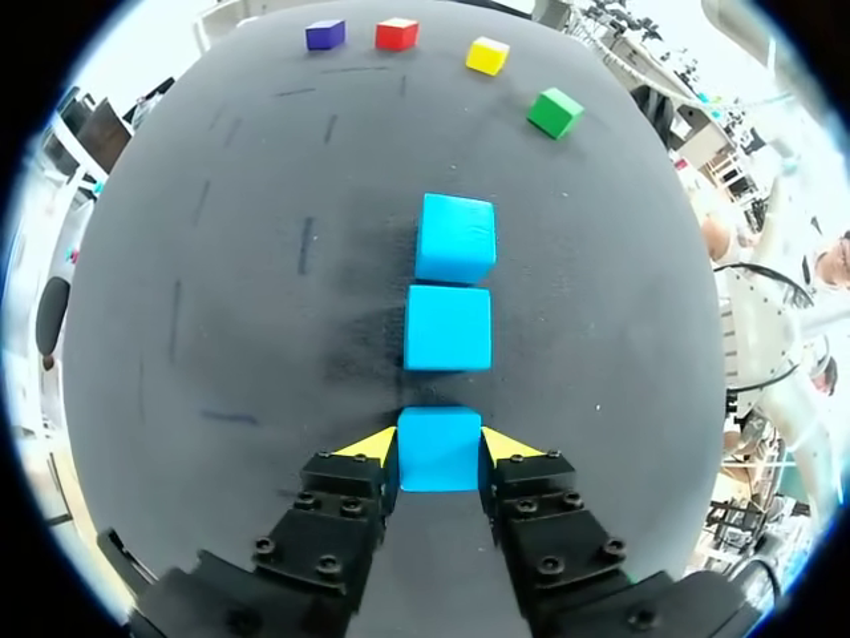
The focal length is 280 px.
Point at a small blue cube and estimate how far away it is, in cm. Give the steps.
Position in the image: (456, 246)
Endpoints: (418, 235), (496, 243)
Size in pixels = sqrt((496 - 418)^2 + (243 - 235)^2) = 78 px
Real size: about 3.2 cm
Depth = focal length * real size / size in pixels = 280 * 3.2 / 78 = 11.5 cm
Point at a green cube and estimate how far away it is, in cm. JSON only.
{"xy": [555, 112], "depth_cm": 14.9}
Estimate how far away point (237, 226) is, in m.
0.12
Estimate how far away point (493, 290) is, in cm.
13.7
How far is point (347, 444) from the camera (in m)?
0.11
